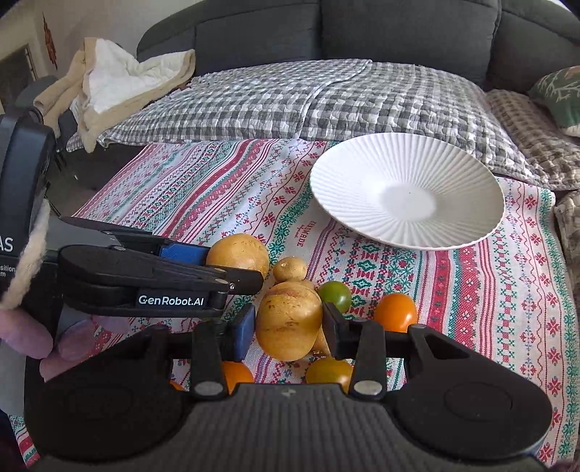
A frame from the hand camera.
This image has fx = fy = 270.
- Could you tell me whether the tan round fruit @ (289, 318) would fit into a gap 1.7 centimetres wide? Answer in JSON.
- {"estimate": false}
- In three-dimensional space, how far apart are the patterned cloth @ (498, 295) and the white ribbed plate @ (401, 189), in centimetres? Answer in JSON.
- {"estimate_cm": 16.6}
